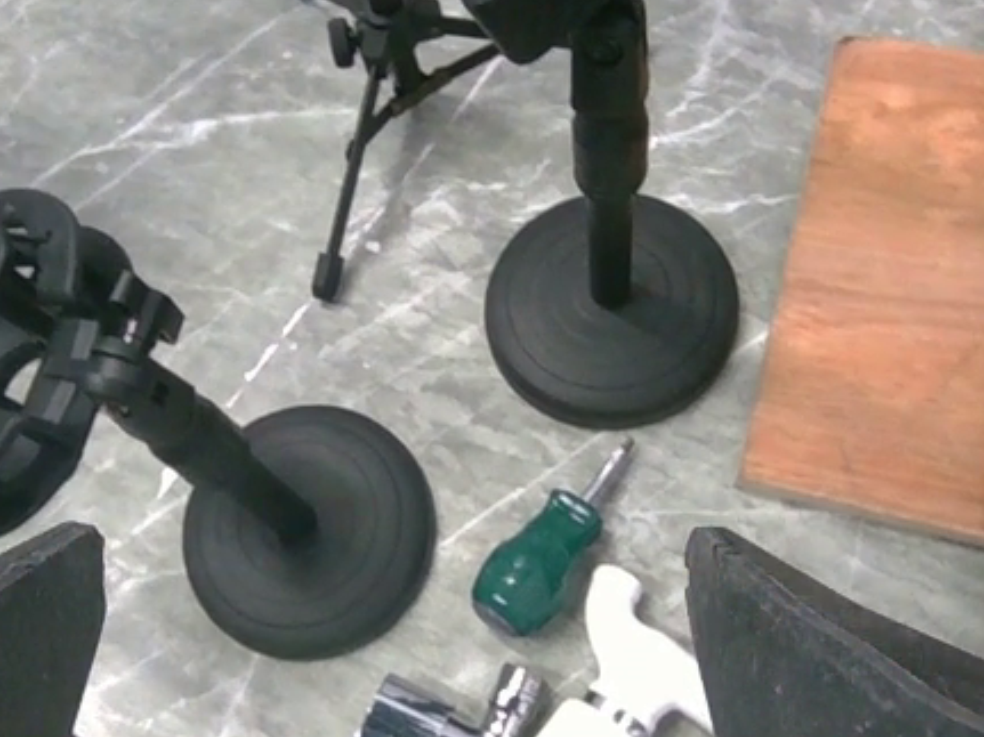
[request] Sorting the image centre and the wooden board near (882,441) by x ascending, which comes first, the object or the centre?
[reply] the centre
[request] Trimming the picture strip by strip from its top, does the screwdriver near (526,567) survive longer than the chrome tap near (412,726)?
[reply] no
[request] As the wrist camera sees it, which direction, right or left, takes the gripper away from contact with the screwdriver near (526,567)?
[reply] left
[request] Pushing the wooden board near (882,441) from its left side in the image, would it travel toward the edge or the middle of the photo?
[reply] the edge
